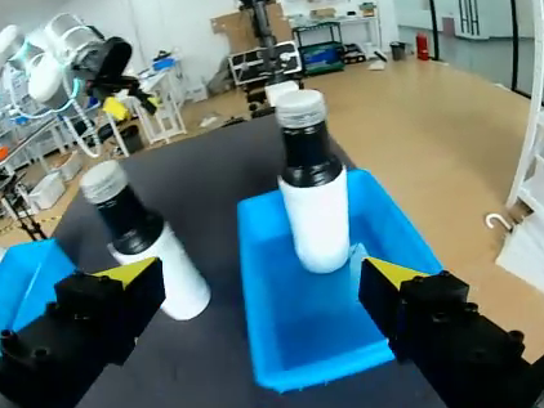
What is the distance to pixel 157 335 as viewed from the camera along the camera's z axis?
0.283 m

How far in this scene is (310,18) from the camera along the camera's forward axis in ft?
11.573

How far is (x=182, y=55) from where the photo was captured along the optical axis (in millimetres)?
3580

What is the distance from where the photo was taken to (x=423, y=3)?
280.3cm

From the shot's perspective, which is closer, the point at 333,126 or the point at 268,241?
the point at 268,241

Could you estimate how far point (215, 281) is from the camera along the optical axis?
33.7cm

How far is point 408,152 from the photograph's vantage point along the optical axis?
5.682 ft

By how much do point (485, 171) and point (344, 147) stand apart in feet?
3.473

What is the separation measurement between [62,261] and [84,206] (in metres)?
0.242

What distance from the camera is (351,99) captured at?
260.9 centimetres

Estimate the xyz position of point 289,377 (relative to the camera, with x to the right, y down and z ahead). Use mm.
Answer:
(12, 127, 168)

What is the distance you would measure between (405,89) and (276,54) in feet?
4.830

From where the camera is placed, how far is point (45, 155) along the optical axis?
3585 millimetres

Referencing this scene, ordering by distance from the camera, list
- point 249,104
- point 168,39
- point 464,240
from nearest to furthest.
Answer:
point 464,240 → point 249,104 → point 168,39

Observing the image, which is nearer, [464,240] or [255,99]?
[464,240]

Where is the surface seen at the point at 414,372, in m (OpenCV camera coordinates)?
(0.130, 0.163, 0.193)

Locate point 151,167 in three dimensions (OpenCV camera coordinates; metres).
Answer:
(-0.301, -0.084, 0.631)

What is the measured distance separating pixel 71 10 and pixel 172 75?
7.821 ft

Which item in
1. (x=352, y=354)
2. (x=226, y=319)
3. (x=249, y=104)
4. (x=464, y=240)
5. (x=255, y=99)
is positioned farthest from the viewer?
(x=249, y=104)

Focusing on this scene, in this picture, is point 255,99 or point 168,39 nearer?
point 255,99

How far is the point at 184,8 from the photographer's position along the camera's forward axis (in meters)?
3.145

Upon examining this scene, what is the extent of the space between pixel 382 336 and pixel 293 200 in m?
0.163

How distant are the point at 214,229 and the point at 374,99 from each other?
8.552 feet
